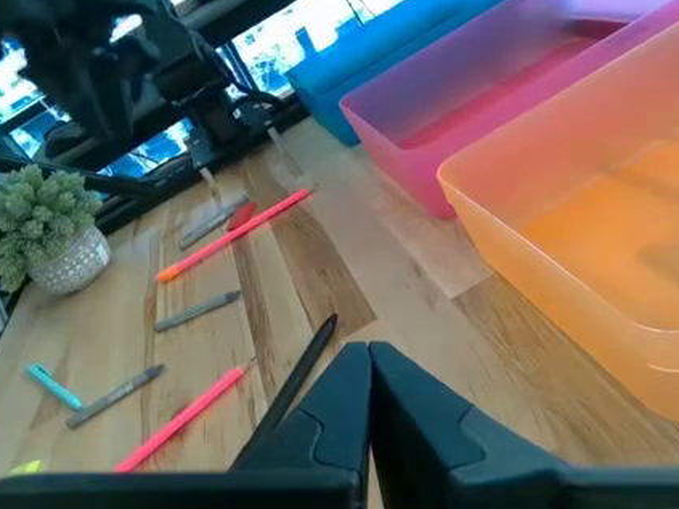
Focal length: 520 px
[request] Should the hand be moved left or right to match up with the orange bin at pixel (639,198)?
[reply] right
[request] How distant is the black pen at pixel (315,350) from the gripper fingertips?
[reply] 9.3 inches
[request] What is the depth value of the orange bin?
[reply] 12.5 inches
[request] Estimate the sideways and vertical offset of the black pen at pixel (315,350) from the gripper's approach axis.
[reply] left: 0.7 inches; down: 4.4 inches
